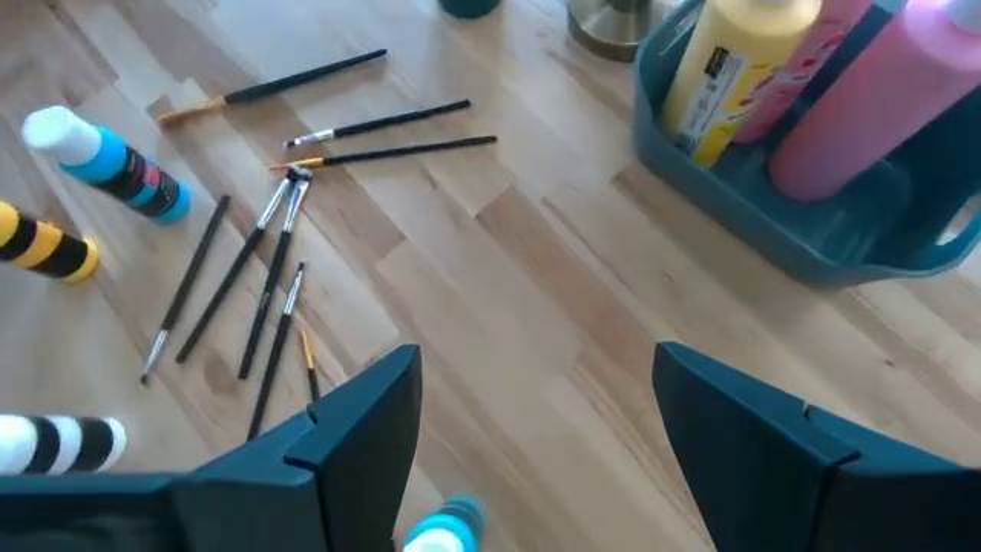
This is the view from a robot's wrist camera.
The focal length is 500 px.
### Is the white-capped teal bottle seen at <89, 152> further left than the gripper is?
yes

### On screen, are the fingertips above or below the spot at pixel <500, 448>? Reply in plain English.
In the photo, the fingertips are above the spot at pixel <500, 448>.

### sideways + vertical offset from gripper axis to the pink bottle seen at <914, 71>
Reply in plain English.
About 0.179 m to the right and 0.064 m up.

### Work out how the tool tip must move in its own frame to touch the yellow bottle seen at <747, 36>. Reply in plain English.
In the end effector's own frame, reaching the yellow bottle seen at <747, 36> takes a move of 0.104 m to the right, 0.079 m up and 0.158 m forward.

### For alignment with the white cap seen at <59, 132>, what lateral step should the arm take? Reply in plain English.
For the white cap seen at <59, 132>: 0.251 m to the left.

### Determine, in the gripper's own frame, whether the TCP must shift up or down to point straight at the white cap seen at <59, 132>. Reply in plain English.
In the gripper frame, the vertical direction toward the white cap seen at <59, 132> is up.

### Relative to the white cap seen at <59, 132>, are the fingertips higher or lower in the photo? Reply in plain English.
The fingertips are lower in the photo.

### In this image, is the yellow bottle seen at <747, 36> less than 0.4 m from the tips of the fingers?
yes

